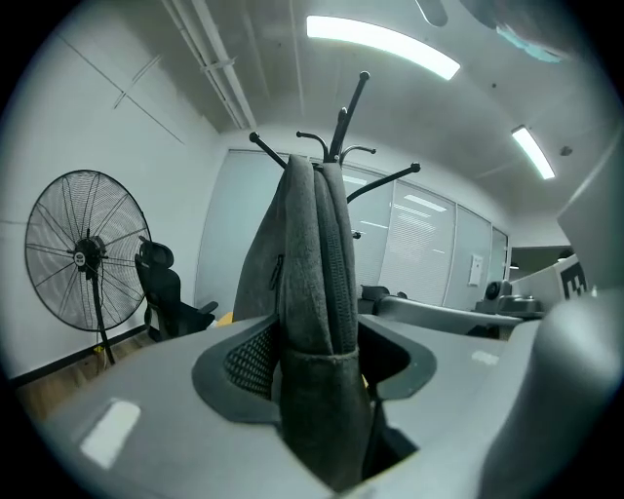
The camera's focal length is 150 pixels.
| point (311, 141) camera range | 1.53 meters. |
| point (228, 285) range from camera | 1.48 meters. |
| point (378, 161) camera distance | 1.52 meters. |
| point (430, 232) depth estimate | 1.50 meters. |
